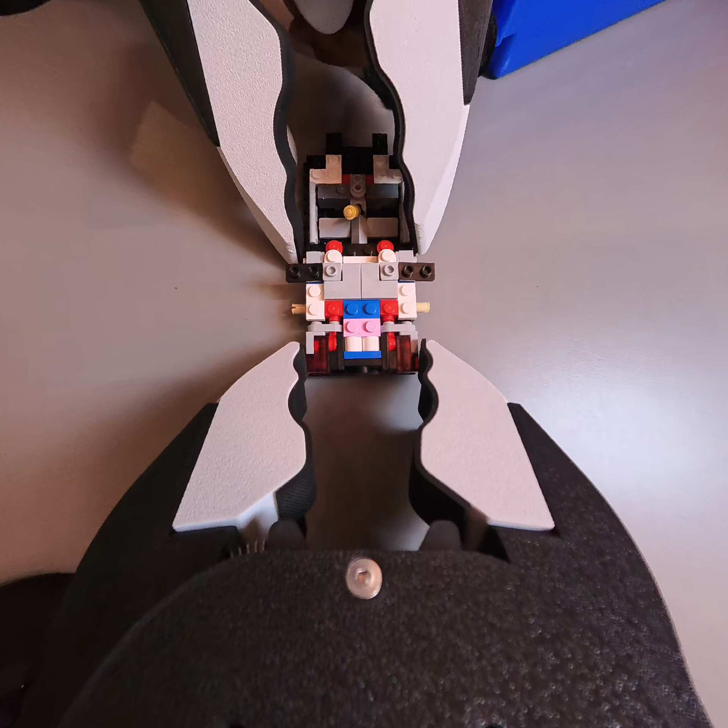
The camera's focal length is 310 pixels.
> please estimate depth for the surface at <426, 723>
3.7 centimetres
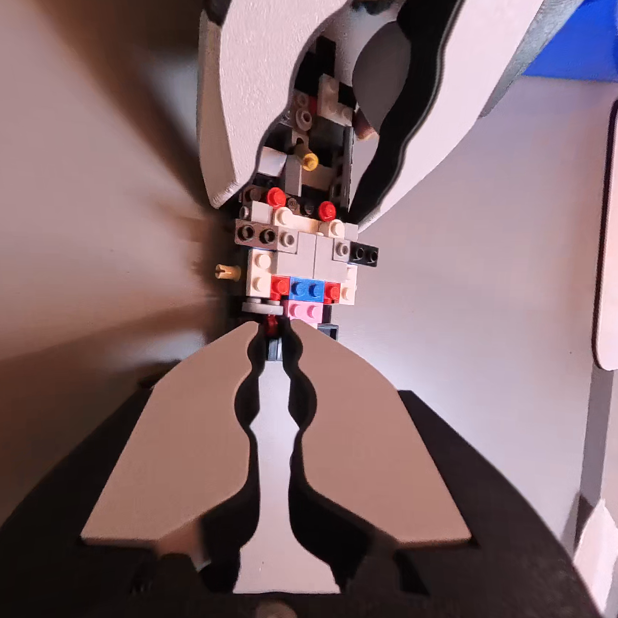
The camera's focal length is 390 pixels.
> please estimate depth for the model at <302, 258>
14.4 centimetres
